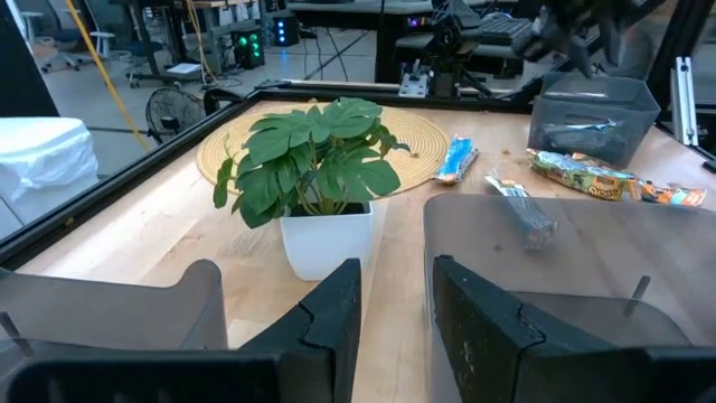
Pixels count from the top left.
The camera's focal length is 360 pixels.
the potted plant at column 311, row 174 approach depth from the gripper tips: 0.119 m
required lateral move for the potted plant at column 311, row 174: left
